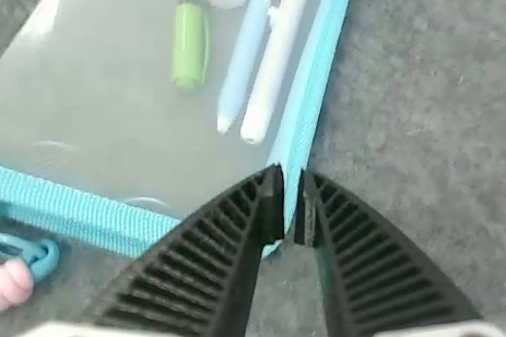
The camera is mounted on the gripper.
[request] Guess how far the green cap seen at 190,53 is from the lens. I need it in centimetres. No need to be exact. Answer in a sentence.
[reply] From where the picture was taken, the green cap seen at 190,53 is about 23 cm away.
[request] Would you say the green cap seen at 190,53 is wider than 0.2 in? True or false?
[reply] true
